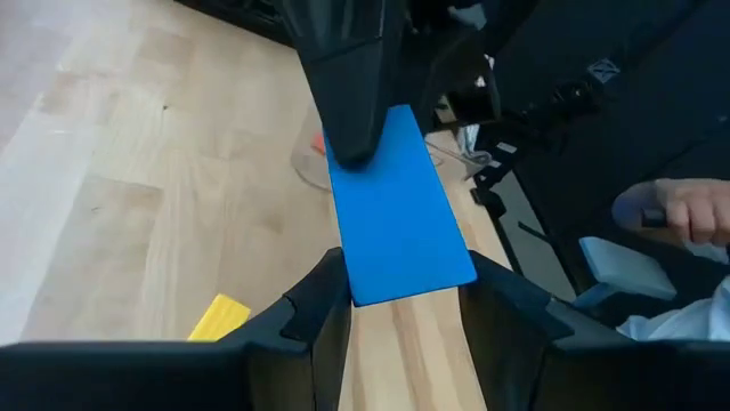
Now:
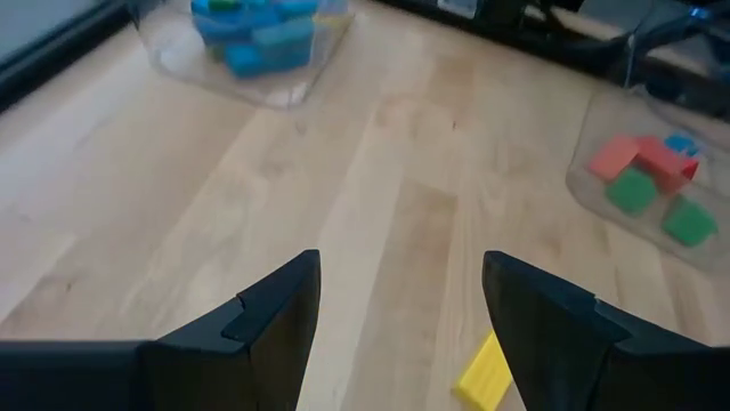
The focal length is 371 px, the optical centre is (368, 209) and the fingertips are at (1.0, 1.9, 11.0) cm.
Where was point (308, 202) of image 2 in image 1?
out of view
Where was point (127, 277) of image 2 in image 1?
out of view
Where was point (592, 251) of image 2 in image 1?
[314, 224]
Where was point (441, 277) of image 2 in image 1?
[136, 282]
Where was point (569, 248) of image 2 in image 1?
[292, 224]
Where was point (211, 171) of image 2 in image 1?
out of view
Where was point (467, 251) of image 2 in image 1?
[172, 244]
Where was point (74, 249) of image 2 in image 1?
out of view
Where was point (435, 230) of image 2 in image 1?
[131, 228]
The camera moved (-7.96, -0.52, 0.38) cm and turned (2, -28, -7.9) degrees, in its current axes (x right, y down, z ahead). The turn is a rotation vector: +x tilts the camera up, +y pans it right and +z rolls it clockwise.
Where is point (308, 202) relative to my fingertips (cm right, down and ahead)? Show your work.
Same point in image 1: out of view, so can't triangulate
Depth by eye ≈ 28.0 cm
Right of the camera = (x − centre x) × depth / focal length = (308 − 368) × 28.0 / 371 = -4.5 cm
Down from the camera = (y − centre y) × depth / focal length = (202 − 209) × 28.0 / 371 = -0.5 cm
From the fingertips = (right, down, depth) − fingertips = (-4.5, -0.5, 28.0) − (1.0, 1.9, 11.0) = (-5.5, -2.4, 17.0) cm
Between the fingers? no
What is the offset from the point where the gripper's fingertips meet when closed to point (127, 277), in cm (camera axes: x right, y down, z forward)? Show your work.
Same point in image 1: out of view, so can't triangulate
Depth by eye ≈ 22.2 cm
Right of the camera ≈ -14.6 cm
Down from the camera ≈ 4.1 cm
From the fingertips = (right, down, depth) − fingertips = (-14.6, 4.1, 22.2) − (1.0, 1.9, 11.0) = (-15.6, 2.2, 11.2) cm
Between the fingers? no
